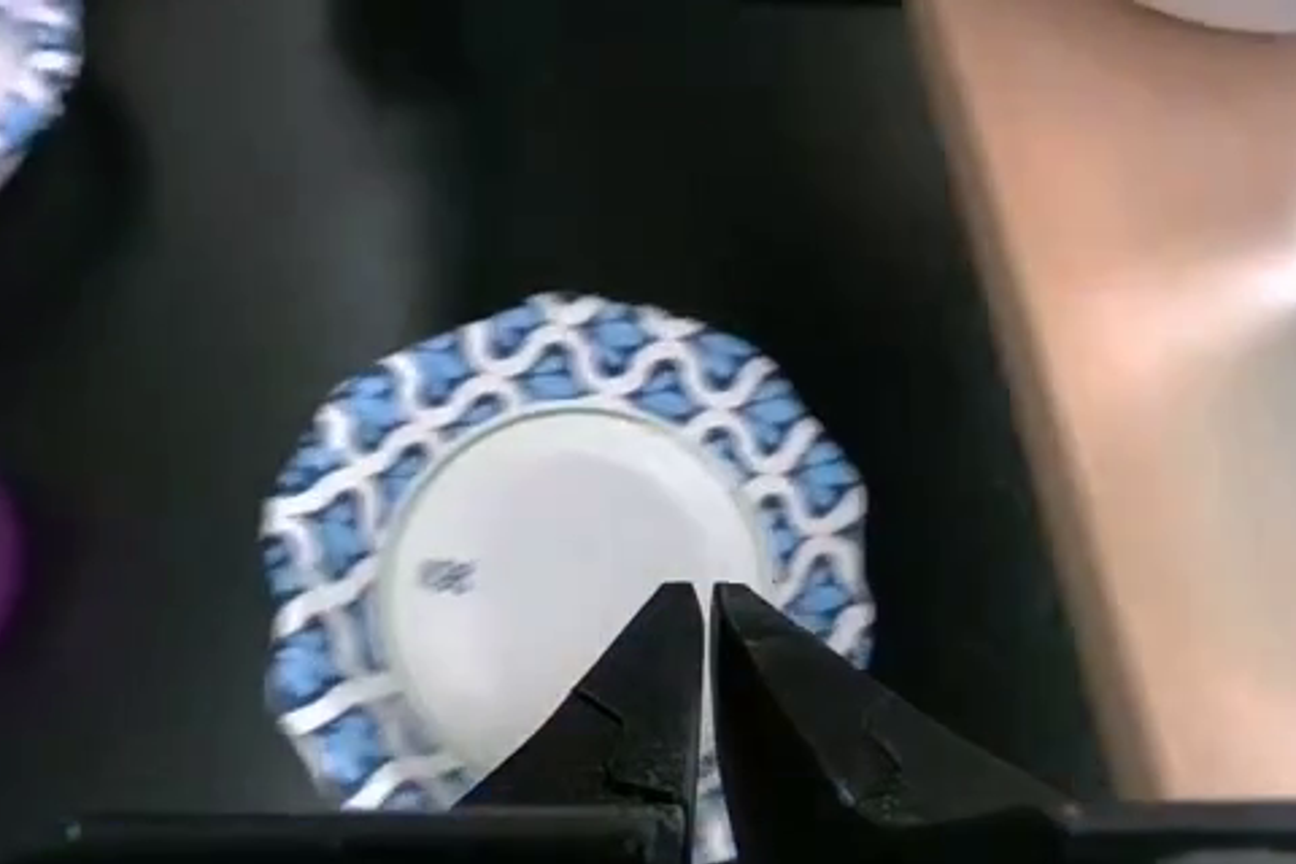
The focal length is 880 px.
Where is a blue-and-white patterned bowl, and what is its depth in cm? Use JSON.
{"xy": [573, 457], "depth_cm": 30.5}
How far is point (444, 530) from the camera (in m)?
0.293
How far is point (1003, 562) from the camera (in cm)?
31.5
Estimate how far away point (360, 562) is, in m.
0.275
